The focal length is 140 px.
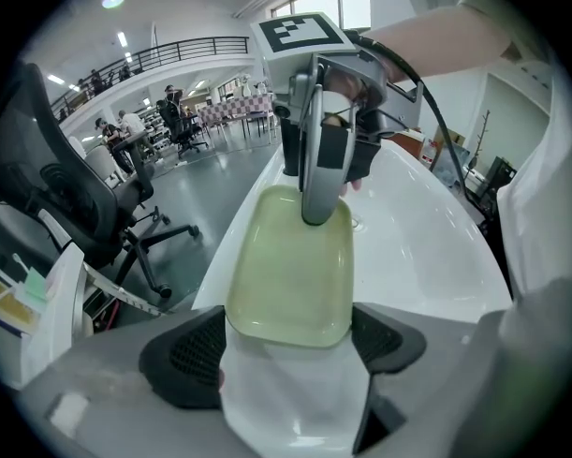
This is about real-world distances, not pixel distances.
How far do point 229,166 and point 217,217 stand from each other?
89.4cm

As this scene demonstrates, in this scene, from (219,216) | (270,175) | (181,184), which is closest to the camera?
(270,175)

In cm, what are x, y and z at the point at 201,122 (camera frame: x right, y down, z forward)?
(-130.9, -168.3, 172.5)

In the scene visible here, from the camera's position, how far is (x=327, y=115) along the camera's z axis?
7.7 centimetres

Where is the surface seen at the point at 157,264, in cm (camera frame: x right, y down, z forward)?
(-77.4, 20.8, 66.2)

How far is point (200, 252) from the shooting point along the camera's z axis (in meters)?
0.720

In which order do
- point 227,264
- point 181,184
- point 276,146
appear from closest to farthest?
point 227,264 → point 181,184 → point 276,146

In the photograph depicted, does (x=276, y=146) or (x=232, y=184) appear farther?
(x=276, y=146)

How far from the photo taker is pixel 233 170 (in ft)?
4.595

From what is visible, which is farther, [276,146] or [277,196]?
[276,146]

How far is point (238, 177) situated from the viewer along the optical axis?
4.203 feet

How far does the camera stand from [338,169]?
87mm

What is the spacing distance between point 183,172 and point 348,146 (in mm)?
2204

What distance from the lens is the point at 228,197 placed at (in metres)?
1.068

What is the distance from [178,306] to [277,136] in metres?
2.646

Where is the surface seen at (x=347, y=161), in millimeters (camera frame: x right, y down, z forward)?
(40, -45, 84)

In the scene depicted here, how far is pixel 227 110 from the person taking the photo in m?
1.605

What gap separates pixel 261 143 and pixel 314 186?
2334 mm

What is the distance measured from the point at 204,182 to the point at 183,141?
1835 mm

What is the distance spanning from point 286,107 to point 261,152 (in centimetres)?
186.5

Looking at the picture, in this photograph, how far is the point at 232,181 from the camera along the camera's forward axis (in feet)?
4.083

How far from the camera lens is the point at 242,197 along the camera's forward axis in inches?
41.47
